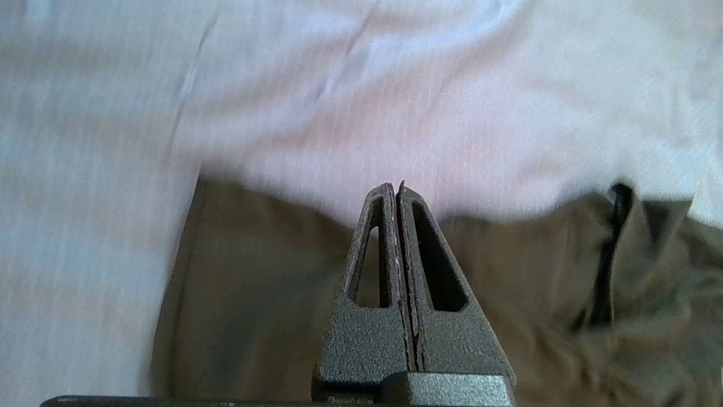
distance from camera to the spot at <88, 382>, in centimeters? 13.7cm
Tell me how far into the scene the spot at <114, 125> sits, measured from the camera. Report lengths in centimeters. 16.1cm
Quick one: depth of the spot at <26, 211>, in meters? 0.139m
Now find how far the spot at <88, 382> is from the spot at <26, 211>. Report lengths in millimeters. 70mm
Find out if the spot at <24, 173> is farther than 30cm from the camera no
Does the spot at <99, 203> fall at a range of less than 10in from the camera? yes
